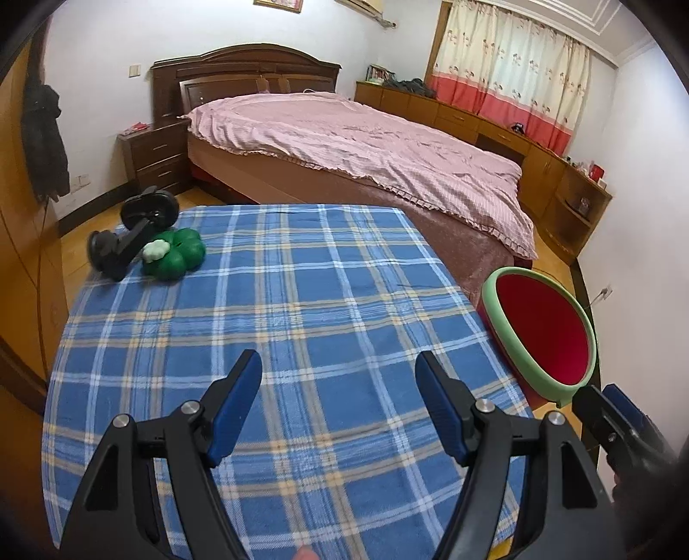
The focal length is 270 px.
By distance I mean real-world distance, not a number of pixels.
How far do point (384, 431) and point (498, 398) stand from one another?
0.465 feet

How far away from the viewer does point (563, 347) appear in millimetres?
355

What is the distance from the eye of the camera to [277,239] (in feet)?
1.256

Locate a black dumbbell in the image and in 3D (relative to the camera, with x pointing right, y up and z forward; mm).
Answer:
(135, 244), at (-287, 56, 283)

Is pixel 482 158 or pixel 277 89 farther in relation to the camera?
pixel 277 89

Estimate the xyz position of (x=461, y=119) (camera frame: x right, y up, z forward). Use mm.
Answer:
(1360, 1872, 2346)

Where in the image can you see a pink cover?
[366,142]

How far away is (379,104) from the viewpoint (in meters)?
2.779

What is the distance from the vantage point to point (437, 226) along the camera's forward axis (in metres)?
0.790

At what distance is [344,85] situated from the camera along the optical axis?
104.29 inches

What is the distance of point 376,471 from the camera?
0.591ft

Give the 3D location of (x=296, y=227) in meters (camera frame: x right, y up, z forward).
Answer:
(-0.073, 0.092, 0.412)

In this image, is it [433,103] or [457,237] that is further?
[433,103]

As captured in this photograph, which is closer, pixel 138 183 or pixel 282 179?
pixel 282 179

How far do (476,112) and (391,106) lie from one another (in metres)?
1.058

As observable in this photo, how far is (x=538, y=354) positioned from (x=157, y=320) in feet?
2.120

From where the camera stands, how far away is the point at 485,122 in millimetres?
2208

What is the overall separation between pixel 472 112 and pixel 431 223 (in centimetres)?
270.5

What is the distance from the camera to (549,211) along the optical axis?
1.952 meters
